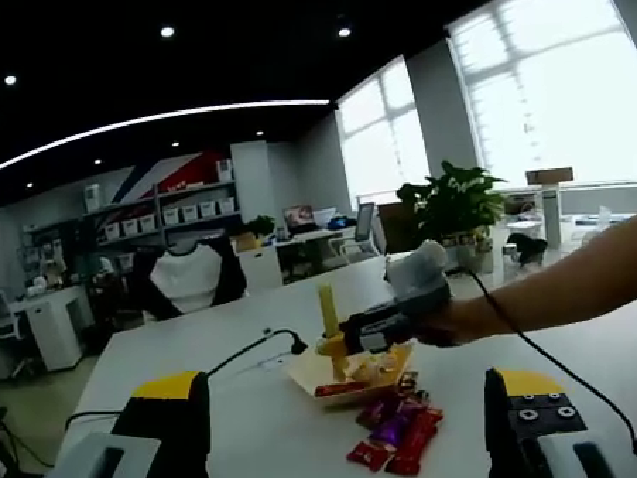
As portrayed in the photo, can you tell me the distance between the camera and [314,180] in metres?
5.14

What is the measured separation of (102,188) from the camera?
410.8 centimetres

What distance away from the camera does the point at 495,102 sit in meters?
2.01

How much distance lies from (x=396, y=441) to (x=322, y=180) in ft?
15.68

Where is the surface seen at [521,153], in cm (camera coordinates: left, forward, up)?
(-163.6, 193.0, 71.2)

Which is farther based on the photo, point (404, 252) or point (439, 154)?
point (439, 154)

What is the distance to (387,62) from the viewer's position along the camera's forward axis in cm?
291.3

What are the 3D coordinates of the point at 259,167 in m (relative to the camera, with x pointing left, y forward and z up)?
(1.049, 5.021, 1.239)

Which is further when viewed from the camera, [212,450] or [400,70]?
[400,70]

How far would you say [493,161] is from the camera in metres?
2.20

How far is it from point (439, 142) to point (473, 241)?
7.164 feet

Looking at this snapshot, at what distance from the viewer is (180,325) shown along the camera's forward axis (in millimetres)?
878

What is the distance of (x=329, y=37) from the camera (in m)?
2.70

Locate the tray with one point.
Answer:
(307,379)

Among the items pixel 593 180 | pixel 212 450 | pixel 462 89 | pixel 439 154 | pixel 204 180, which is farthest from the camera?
pixel 204 180

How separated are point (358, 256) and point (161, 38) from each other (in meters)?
2.92

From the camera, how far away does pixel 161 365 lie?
591mm

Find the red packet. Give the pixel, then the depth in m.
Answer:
(338, 389), 0.394 m

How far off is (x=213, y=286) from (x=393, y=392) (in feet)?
3.08

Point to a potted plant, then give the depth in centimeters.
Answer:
(454, 198), 86.7 centimeters
